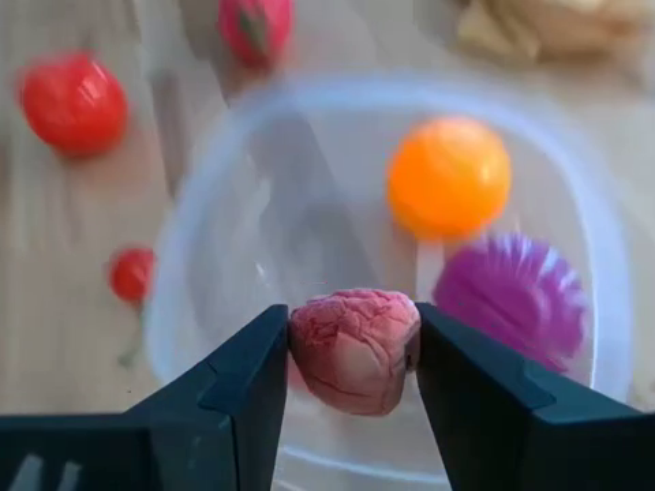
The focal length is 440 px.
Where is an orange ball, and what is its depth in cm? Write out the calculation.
Pixel: (449, 176)
Edge pixels: (389, 178), (511, 178)
Size in pixels = 511 - 389 = 122 px
Physical size: about 5.3 cm
Distance = focal length * physical size / size in pixels = 440 * 5.3 / 122 = 19.1 cm
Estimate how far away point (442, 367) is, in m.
0.085
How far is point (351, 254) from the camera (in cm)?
22.1
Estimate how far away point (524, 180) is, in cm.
23.7
